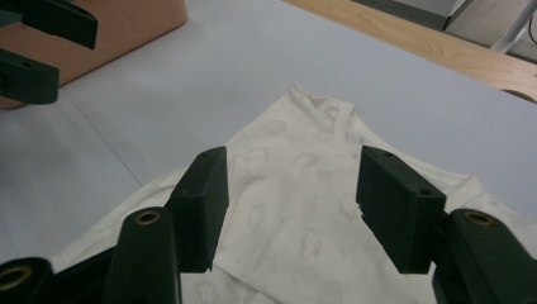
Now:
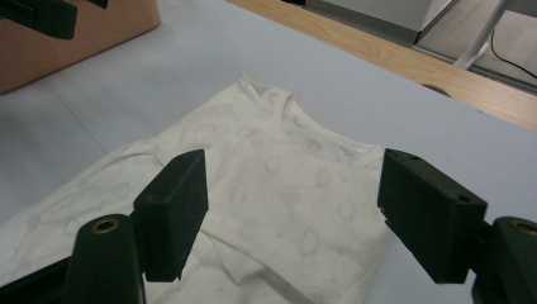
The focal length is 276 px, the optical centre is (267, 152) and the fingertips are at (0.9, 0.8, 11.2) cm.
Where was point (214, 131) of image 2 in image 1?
[268, 156]
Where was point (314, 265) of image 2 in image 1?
out of view
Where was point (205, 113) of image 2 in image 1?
[255, 133]
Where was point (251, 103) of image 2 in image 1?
[307, 119]
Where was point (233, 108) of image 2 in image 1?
[287, 126]
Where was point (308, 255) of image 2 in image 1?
out of view
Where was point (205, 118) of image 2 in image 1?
[256, 139]
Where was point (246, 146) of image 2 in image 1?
[310, 178]
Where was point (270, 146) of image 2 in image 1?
[339, 178]
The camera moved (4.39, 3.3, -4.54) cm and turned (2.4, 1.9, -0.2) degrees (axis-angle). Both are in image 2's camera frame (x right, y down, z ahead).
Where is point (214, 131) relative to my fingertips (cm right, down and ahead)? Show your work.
Same point in image 1: (268, 156)
Lens distortion: small
With the camera's turn undone = (268, 156) rotated by (-2.4, -1.9, 0.2) degrees = (259, 168)
Shift in x = 259 - 214 = 45 px
Pixels from centre = 259 - 267 = -8 px
Depth = (focal length × move right - pixels from centre × move ahead) / shift = (276 × 4.39 - (-8) × (-4.54)) / 45 = (1211.64 - 36.32) / 45 = 1175.32 / 45 = 26.1 cm
Right of the camera = (x - centre x) × depth / focal length = (214 - 267) × 26.1 / 276 = -5.0 cm
Down from the camera = (y - centre y) × depth / focal length = (131 - 152) × 26.1 / 276 = -2.0 cm
Offset = (right, down, depth) - fingertips = (-5.0, -2.0, 26.1) - (0.9, 0.8, 11.2) = (-5.9, -2.8, 14.9) cm
If I closed now, would that point be between the fingertips? no
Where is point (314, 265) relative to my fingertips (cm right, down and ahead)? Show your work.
Same point in image 1: out of view, so can't triangulate
Estimated depth ≈ 18.3 cm
Right of the camera = (x - centre x) × depth / focal length = (314 - 267) × 18.3 / 276 = 3.1 cm
Down from the camera = (y - centre y) × depth / focal length = (265 - 152) × 18.3 / 276 = 7.5 cm
Offset = (right, down, depth) - fingertips = (3.1, 7.5, 18.3) - (0.9, 0.8, 11.2) = (2.2, 6.7, 7.1) cm
If I closed now, would that point be between the fingertips? no
